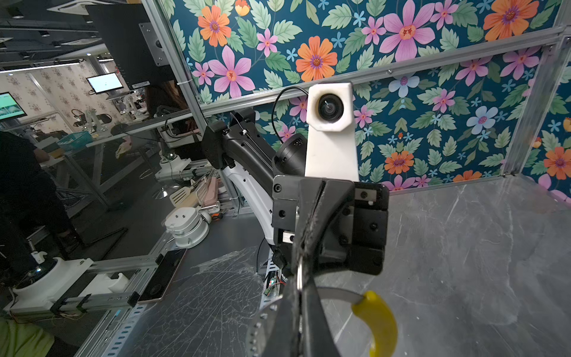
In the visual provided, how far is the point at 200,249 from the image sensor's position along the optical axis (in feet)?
2.232

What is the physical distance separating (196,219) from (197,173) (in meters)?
0.508

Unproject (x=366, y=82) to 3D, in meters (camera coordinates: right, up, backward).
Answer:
(0.206, 0.256, -0.613)

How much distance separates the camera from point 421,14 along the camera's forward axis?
52.6 centimetres

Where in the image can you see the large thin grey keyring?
(338, 294)

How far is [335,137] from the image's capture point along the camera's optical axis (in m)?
0.183

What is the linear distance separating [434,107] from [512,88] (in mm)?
219

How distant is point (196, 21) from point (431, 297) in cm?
86.1

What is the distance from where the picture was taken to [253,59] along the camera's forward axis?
0.587 m

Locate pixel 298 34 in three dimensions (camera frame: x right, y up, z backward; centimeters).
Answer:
(-0.2, 35.8, -55.5)

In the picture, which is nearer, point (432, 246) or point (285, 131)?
point (432, 246)

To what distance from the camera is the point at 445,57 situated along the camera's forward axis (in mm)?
553

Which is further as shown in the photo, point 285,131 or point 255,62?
point 285,131

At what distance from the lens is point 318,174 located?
0.629 feet

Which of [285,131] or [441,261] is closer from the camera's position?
[441,261]

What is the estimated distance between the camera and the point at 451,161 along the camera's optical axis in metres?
0.734

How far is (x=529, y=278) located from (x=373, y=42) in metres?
0.638

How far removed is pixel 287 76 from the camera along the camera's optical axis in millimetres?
608
